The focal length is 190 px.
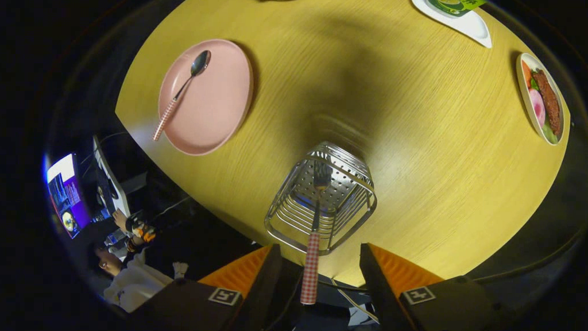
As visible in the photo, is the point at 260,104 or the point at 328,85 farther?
the point at 260,104

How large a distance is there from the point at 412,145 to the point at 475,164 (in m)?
0.112

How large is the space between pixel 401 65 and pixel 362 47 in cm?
5.5

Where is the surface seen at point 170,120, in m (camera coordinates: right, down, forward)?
(-0.238, -0.100, 0.291)

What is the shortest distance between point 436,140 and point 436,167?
0.043 metres

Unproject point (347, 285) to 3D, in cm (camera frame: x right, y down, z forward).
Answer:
(11.1, 31.9, 34.0)

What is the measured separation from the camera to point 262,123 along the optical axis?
0.257m

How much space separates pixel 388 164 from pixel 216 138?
25.7 cm

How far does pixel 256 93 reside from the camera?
0.243 meters

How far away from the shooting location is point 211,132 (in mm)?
281

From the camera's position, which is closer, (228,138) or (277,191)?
(228,138)

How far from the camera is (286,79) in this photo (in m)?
0.225

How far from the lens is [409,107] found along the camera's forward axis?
0.188 meters

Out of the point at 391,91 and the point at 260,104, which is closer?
the point at 391,91

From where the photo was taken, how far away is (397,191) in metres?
0.227

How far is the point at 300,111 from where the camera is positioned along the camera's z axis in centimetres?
23.5

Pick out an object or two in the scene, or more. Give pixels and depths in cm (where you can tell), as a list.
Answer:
- pink plate (221, 111): 26.3 cm
- spoon (180, 92): 27.0 cm
- yellow wooden table (421, 134): 19.3 cm
- white tray (477, 22)
- wire cutlery holder (322, 204)
- person (123, 272)

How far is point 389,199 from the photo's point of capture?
0.234 metres
